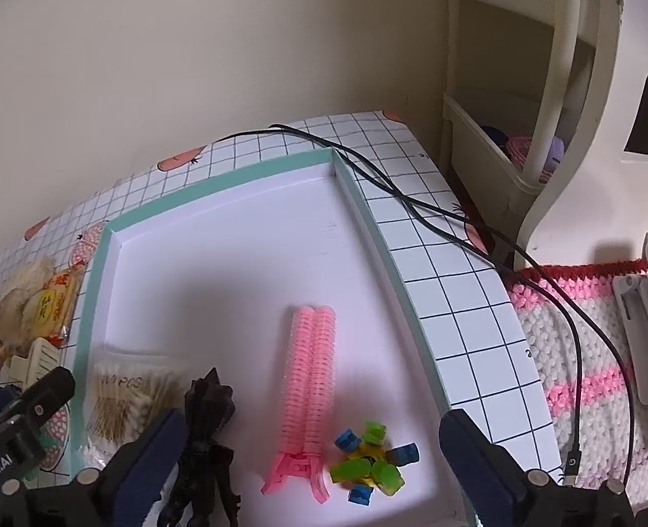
Please determine how far apart the pink hair roller clip at (312, 383) and the crocheted pink-white mat at (548, 353) are. (in centimetres) A rough figure will do. Say it as you would aloud. sixteen centimetres
Which one is less deep in the scene, the black figurine at (201, 465) or the teal-rimmed white box at (252, 273)? the black figurine
quick q: the pink hair roller clip at (312, 383) under 10 centimetres from the cam? Return a boolean. false
Do you think the green-blue block toy at (371, 463) or the crocheted pink-white mat at (548, 353) is closer to the camera? the green-blue block toy
Which is nearer to the camera, would you say: the spot at pixel (515, 290) or the cotton swab pack at (129, 393)? the cotton swab pack at (129, 393)
What is the direct line distance between the cotton swab pack at (129, 393) and the teal-rimmed white box at (252, 273) (centimetres)? A rough figure will do. Say it as you would aloud. twelve centimetres
